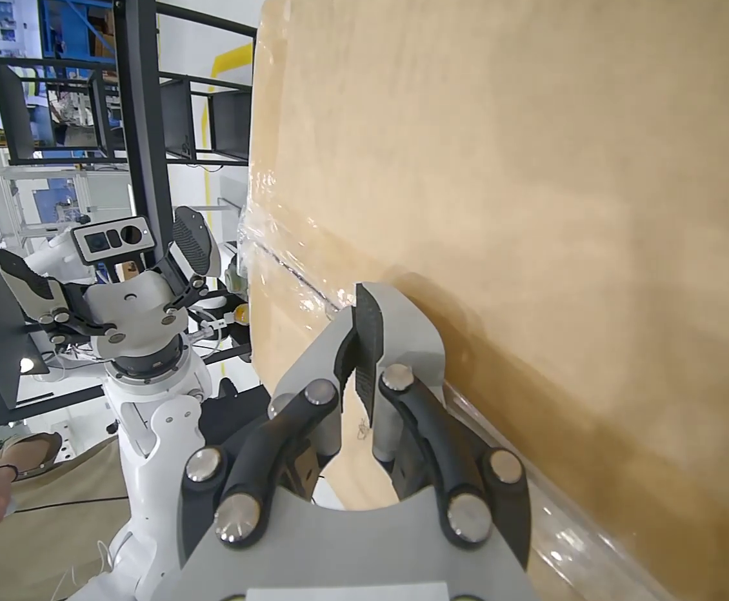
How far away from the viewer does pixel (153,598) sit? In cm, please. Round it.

approx. 39 centimeters

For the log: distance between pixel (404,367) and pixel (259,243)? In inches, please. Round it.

approx. 6 inches

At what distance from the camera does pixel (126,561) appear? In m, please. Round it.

approx. 0.40 meters

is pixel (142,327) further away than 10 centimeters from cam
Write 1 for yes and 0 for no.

1

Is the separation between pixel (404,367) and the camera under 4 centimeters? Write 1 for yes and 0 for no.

0

